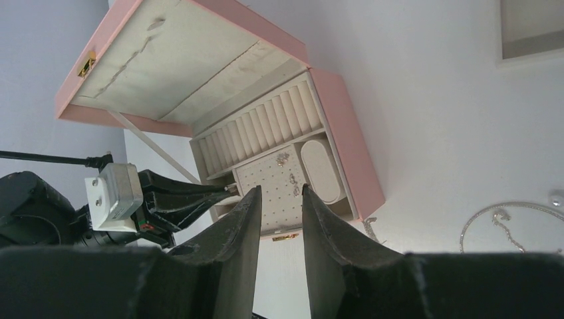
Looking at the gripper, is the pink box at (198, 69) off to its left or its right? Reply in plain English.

With respect to the fingers, the pink box at (198, 69) is located on the left.

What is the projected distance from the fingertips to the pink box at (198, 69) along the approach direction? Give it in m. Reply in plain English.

The fingertips would come level with the pink box at (198, 69) after a forward move of 0.185 m.

